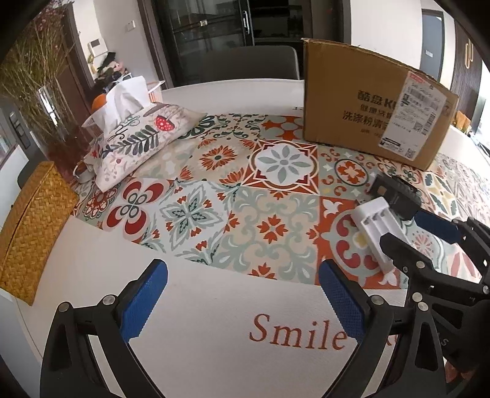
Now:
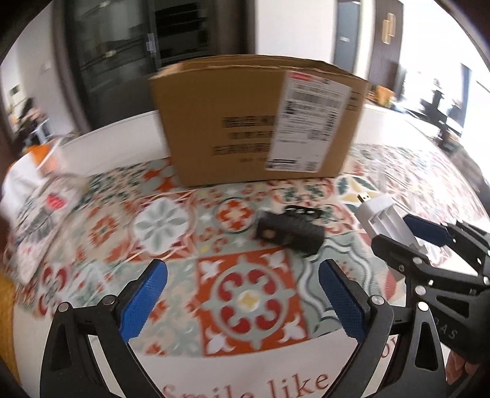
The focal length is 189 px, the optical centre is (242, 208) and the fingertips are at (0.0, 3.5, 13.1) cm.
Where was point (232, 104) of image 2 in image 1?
[367, 82]
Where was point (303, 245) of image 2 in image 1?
[403, 210]
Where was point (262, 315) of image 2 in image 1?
[370, 255]
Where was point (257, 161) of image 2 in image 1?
[373, 135]
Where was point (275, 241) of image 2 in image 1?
[385, 198]
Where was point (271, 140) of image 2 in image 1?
[389, 120]
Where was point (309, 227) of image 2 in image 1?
[411, 194]
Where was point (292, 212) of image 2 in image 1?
[398, 181]
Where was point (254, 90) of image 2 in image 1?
[385, 77]
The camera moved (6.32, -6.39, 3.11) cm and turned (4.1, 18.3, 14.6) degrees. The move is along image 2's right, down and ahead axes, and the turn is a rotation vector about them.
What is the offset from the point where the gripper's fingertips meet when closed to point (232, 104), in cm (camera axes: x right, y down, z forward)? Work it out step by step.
Match in image 1: (367, 82)
Lens distortion: too large to triangulate
Depth ~ 16.5 cm
Right of the camera ~ -1.0 cm
Down from the camera ~ -10.2 cm
From the fingertips = (right, down, depth) - fingertips = (-1.0, -10.2, 16.5) - (0.0, 3.5, 13.1) = (-1.0, -13.7, 3.4) cm
If I closed now, would that point be between the fingertips? no
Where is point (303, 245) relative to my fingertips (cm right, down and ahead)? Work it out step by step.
Match in image 1: (403, 210)
Lens distortion: too large to triangulate
Depth ~ 17.7 cm
Right of the camera ~ 6.0 cm
Down from the camera ~ 3.7 cm
From the fingertips = (right, down, depth) - fingertips = (6.0, 3.7, 17.7) - (0.0, 3.5, 13.1) = (6.0, 0.2, 4.6) cm
If I closed now, would that point be between the fingertips? no
